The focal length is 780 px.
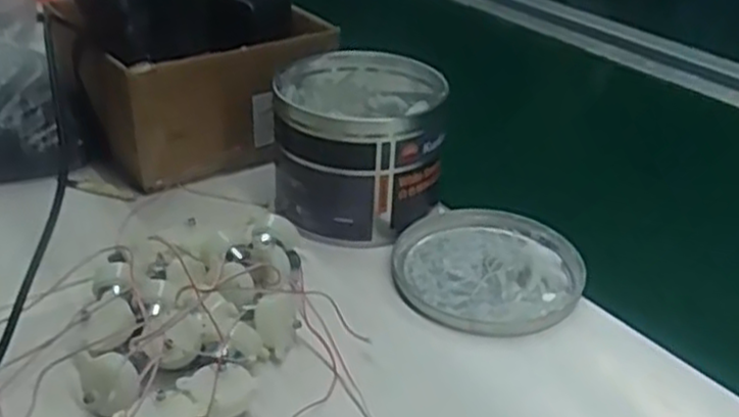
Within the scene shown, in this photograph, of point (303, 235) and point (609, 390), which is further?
point (303, 235)

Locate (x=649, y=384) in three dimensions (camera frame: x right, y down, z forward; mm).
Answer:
(162, 102, 447)

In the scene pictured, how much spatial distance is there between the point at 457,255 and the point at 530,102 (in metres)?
0.73

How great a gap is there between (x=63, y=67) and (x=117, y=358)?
300 mm

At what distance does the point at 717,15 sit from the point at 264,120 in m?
1.03

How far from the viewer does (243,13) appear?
615 mm

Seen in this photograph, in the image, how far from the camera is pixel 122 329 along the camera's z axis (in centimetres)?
43.4

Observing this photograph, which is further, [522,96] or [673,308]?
[522,96]

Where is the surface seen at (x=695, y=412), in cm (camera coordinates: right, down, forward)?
(18.2, 11.4, 43.3)

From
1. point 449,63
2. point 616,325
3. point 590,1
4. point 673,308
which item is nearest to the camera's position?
point 616,325

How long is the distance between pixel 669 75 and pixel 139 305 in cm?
69.7

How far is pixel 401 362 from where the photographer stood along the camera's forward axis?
46.5 cm

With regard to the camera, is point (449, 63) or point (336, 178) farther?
point (449, 63)

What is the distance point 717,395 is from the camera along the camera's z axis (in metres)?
0.45

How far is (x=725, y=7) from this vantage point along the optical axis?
1351mm

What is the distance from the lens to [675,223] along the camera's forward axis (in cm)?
79.8

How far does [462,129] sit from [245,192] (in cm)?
63.7

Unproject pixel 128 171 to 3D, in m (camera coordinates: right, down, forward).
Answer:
(-0.199, -0.031, 0.637)

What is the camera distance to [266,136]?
65.8cm

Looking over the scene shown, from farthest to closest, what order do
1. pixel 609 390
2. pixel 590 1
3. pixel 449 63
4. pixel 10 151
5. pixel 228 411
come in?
pixel 590 1, pixel 449 63, pixel 10 151, pixel 609 390, pixel 228 411

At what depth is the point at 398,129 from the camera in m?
0.53

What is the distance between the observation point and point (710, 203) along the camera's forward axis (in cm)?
78.7
